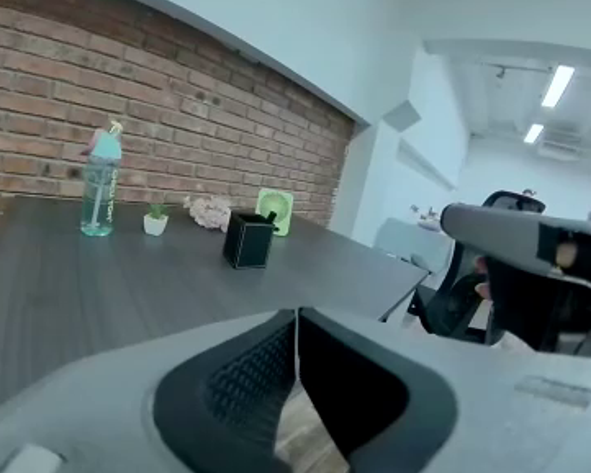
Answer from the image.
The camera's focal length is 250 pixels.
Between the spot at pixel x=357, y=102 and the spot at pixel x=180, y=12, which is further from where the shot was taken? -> The spot at pixel x=357, y=102.
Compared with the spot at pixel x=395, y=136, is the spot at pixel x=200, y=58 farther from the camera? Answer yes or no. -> No.
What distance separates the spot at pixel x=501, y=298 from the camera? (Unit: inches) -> Approx. 6.0 inches.
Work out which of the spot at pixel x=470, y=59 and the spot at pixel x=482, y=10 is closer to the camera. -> The spot at pixel x=482, y=10.
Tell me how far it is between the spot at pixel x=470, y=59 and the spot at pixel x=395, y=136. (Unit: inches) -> Approx. 91.5 inches.
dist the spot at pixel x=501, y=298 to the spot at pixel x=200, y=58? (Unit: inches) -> Approx. 41.9 inches.
